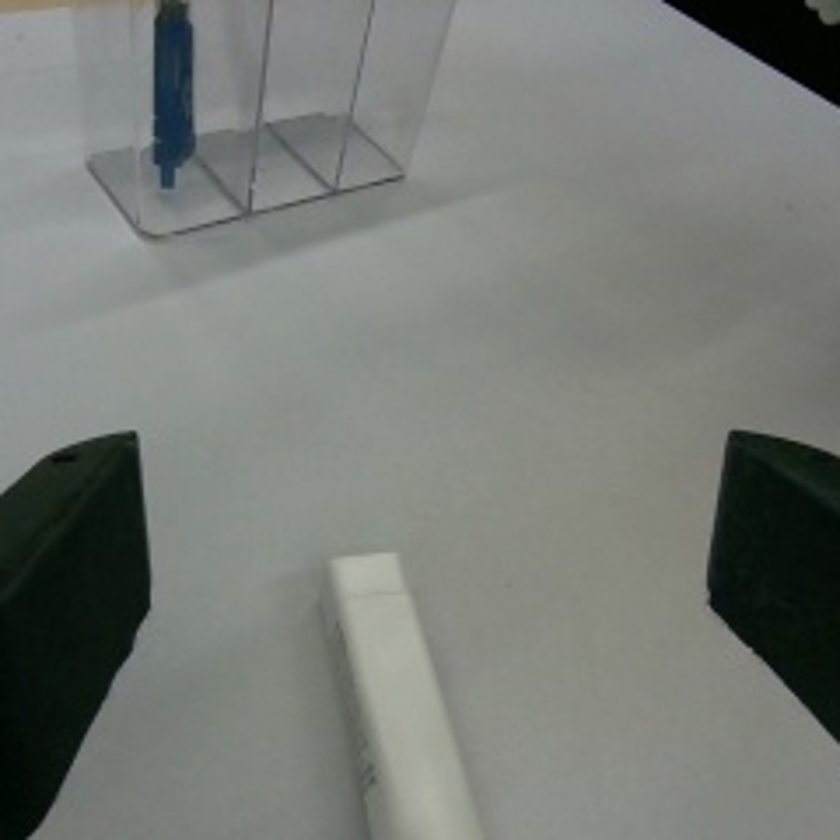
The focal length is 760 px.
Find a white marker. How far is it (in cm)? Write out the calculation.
Location: (400, 698)
Opposite edges: (351, 714), (438, 689)
Size in pixels = sqrt((438 - 351)^2 + (714 - 689)^2) = 91 px
Real size: about 2.0 cm
Distance = focal length * real size / size in pixels = 760 * 2.0 / 91 = 16.7 cm
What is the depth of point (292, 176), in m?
0.296
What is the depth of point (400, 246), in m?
0.309
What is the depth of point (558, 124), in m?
0.405
